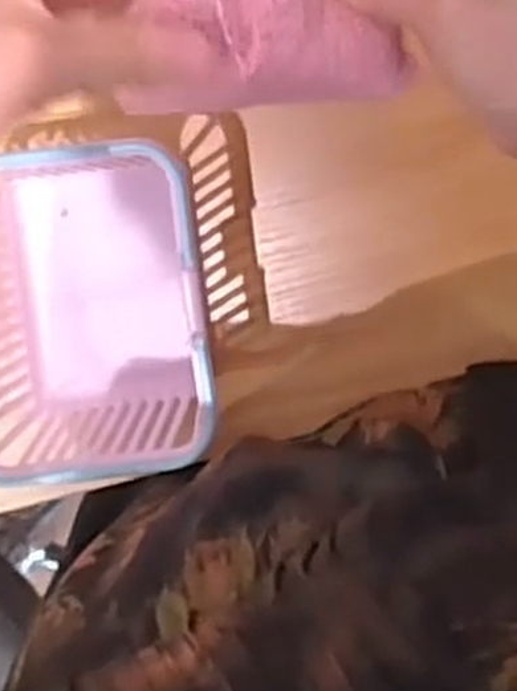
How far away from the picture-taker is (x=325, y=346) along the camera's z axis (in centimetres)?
58.2

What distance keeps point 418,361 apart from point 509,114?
0.23 m

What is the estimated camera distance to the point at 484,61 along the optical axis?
13.81 inches

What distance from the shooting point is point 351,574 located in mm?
345

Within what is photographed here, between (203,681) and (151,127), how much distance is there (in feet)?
1.06

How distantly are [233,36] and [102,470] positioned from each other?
0.25 m

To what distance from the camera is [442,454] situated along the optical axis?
430 mm

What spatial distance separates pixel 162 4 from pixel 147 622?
229 millimetres

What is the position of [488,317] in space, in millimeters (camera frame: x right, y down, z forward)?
(126, -15, 562)

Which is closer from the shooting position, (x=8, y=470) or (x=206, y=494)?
(x=206, y=494)

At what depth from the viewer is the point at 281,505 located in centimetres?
41.6

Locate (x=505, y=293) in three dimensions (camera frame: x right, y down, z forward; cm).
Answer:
(13.5, -2.8, 55.7)

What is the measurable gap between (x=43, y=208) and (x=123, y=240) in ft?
0.15

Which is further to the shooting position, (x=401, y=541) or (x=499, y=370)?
(x=499, y=370)

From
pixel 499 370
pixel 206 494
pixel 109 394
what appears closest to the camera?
pixel 206 494

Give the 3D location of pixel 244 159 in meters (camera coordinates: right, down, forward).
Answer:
(-0.008, -0.101, 0.559)

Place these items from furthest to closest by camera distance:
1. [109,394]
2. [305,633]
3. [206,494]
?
1. [109,394]
2. [206,494]
3. [305,633]

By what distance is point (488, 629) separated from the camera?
0.958 feet

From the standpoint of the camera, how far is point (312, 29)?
358 mm

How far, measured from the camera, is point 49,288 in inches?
22.84

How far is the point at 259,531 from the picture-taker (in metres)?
0.41

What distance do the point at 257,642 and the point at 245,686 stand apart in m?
0.02
